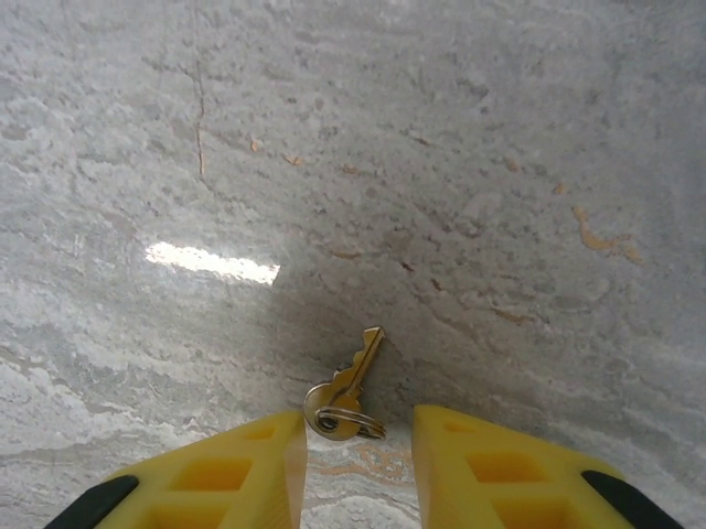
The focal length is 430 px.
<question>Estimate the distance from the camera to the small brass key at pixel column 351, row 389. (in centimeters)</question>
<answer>10cm.</answer>
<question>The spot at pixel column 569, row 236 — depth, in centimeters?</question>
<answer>8cm.</answer>
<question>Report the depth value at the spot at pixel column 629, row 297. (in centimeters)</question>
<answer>8cm.</answer>
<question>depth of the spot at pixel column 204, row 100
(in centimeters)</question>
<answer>8cm.</answer>
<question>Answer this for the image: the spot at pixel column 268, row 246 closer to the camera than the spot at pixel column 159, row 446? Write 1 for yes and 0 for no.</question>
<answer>1</answer>
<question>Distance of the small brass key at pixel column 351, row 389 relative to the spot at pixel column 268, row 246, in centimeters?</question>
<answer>4cm.</answer>
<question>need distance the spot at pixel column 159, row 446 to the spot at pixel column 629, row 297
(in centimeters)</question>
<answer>12cm.</answer>
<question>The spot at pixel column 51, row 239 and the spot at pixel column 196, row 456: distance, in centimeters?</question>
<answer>6cm.</answer>
